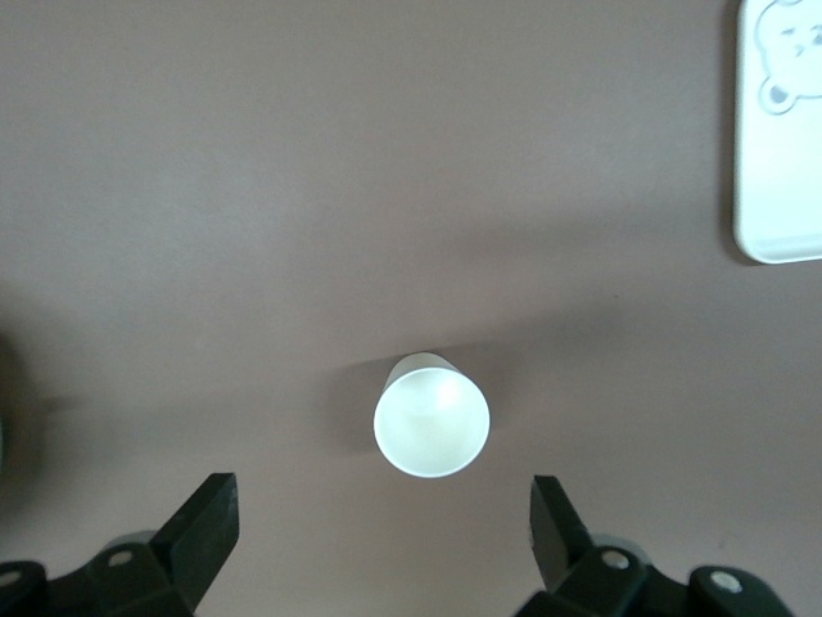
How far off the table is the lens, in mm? roughly 396 millimetres
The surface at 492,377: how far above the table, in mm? roughly 0 millimetres
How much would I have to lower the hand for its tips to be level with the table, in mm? roughly 245 millimetres
